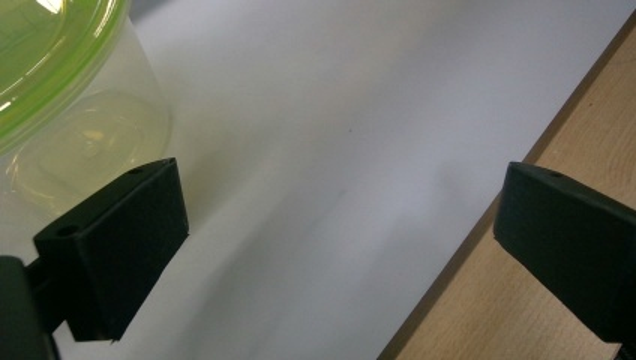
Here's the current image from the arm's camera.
Q: How far does point 375,57 lie from the point of view of this shot?
Options: 0.074 meters | 0.051 meters | 0.108 meters | 0.158 meters
A: 0.158 meters
Q: How far off is point 548,63 from whoever took this picture?
Options: 0.075 meters | 0.148 meters | 0.038 meters
A: 0.148 meters
Q: How much distance separates the camera from point 314,233?
Options: 0.120 meters | 0.563 meters | 0.260 meters
A: 0.120 meters
Q: Find the distance between point 129,237 and the camera.
Options: 0.102 meters | 0.045 meters | 0.068 meters
A: 0.068 meters
Q: Give me the range from the camera to point 462,35.
Options: 0.160 meters | 0.110 meters
A: 0.160 meters
Q: Work out how far point 203,179 is from the camera's viewpoint.
Options: 0.084 meters | 0.134 meters
A: 0.134 meters
Q: I want to know how far point 458,155 is from the camera.
Options: 0.197 meters | 0.057 meters | 0.130 meters | 0.086 meters
A: 0.130 meters
Q: How far off is point 314,233 from point 462,35?
Options: 0.234 meters | 0.837 meters | 0.443 meters | 0.124 meters
A: 0.124 meters
